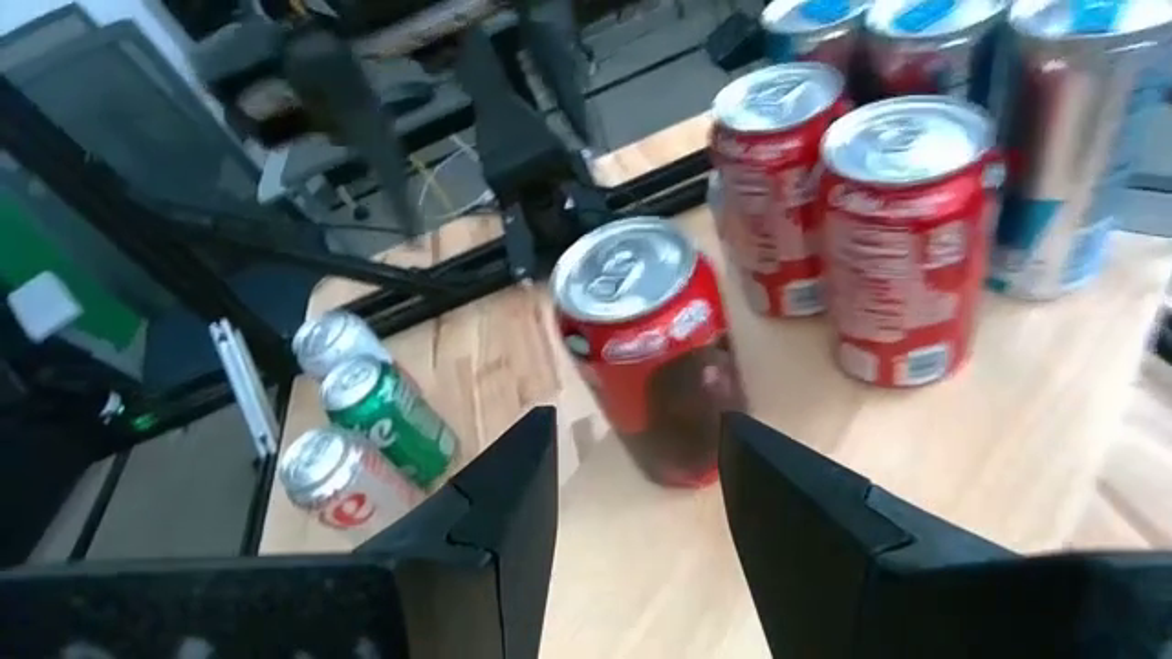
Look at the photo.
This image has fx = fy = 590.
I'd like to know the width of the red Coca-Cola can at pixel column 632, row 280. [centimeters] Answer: 5.9 cm.
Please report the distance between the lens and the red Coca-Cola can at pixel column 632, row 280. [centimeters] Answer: 22.0 cm.
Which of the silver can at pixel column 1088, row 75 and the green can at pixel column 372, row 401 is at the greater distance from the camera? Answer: The green can.
